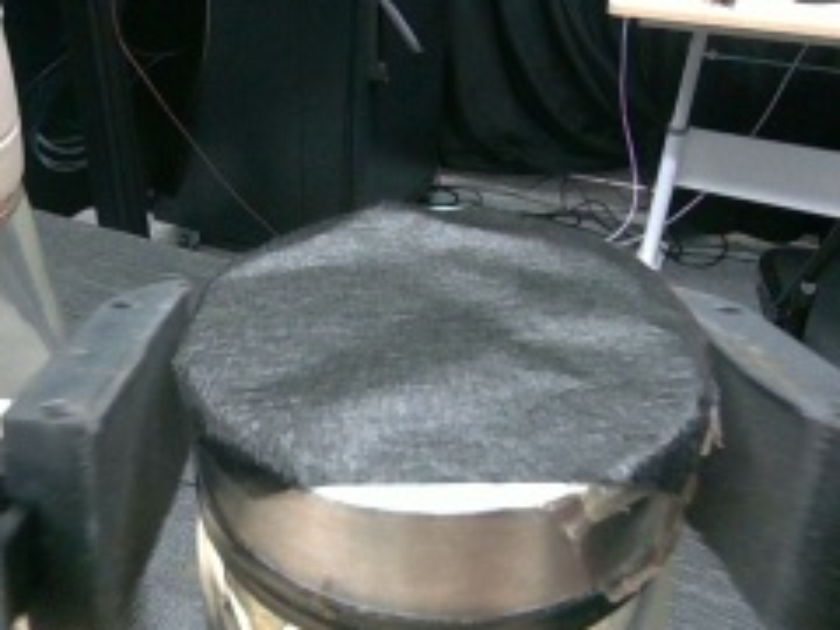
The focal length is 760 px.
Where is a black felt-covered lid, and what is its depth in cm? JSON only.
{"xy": [425, 348], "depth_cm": 6.4}
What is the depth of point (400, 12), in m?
1.69
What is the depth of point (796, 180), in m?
1.72
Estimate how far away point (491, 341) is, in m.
0.06
